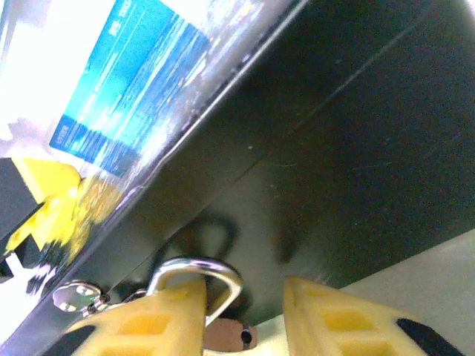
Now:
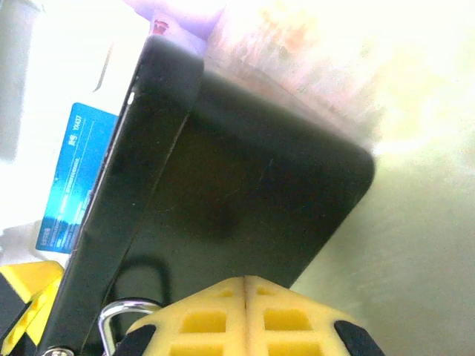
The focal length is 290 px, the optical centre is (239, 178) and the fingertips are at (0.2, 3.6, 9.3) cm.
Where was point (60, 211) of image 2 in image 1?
[83, 111]
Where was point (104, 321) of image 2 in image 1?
[162, 275]
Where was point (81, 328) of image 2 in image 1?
[119, 268]
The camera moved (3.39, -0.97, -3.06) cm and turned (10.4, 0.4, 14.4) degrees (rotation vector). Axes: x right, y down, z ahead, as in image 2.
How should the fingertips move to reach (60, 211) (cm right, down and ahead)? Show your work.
In image 1: (83, 111)
Lens distortion: small
Without the rotation = (83, 111) rotated by (-10.4, -0.4, -14.4) degrees = (77, 204)
Shift in x = 77 - 60 = 17 px
Pixels from centre = 77 - 239 = -162 px
Depth = (focal length * move right - pixels from centre * move ahead) / shift = (290 * 3.39 - (-162) * (-3.06)) / 17 = (983.1 - 495.72) / 17 = 487.38 / 17 = 28.7 cm
Right of the camera ~ -18.0 cm
Down from the camera ~ 3.3 cm
From the fingertips = (right, down, depth) - fingertips = (-18.0, 3.3, 28.7) - (0.2, 3.6, 9.3) = (-18.2, -0.3, 19.4) cm
Is that point where the fingertips would close? no
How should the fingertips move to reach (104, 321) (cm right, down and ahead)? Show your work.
In image 1: (162, 275)
Lens distortion: small
Without the rotation = (162, 275) rotated by (-10.4, -0.4, -14.4) degrees = (189, 356)
Shift in x = 189 - 104 = 85 px
Pixels from centre = 189 - 239 = -50 px
Depth = (focal length * move right - pixels from centre * move ahead) / shift = (290 * 3.39 - (-50) * (-3.06)) / 85 = (983.1 - 153) / 85 = 830.1 / 85 = 9.8 cm
Right of the camera = (x - centre x) * depth / focal length = (104 - 239) * 9.8 / 290 = -4.6 cm
Down from the camera = (y - centre y) * depth / focal length = (321 - 178) * 9.8 / 290 = 4.8 cm
From the fingertips = (right, down, depth) - fingertips = (-4.6, 4.8, 9.8) - (0.2, 3.6, 9.3) = (-4.8, 1.2, 0.5) cm
Is that point where the fingertips would close? maybe
